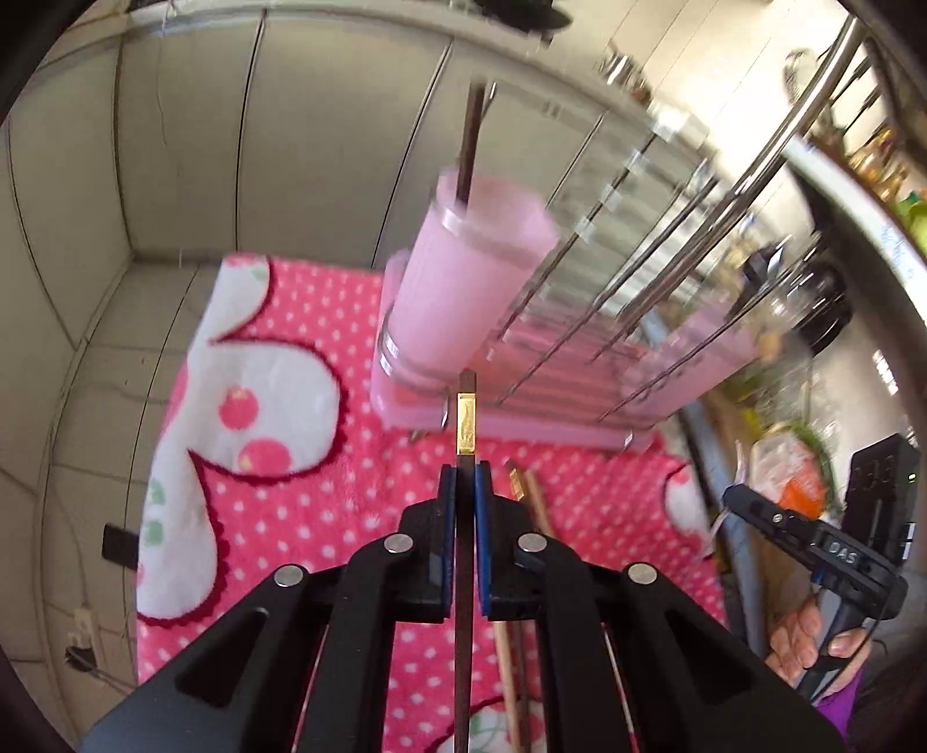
### Which is nearer in depth, the pink cup or the pink dotted cloth?
the pink cup

### I'm curious how wide the pink cup is.
approximately 0.06 m

